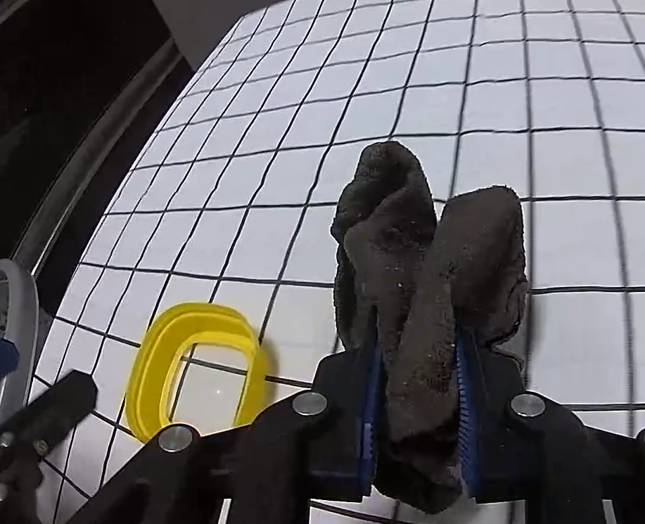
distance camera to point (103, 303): 26.4 cm
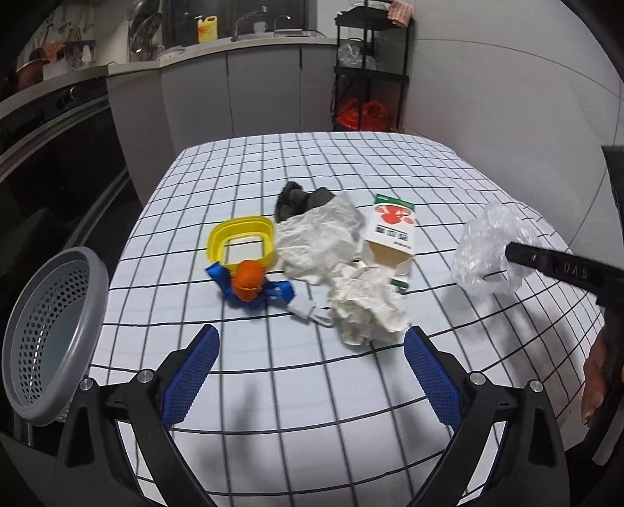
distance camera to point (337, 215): 21.5 cm
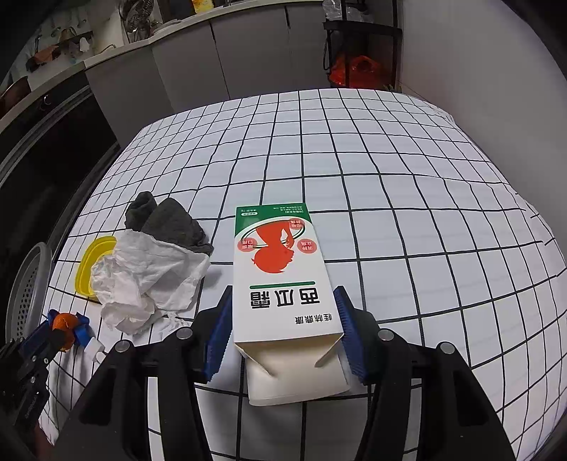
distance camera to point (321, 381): 9.3 cm
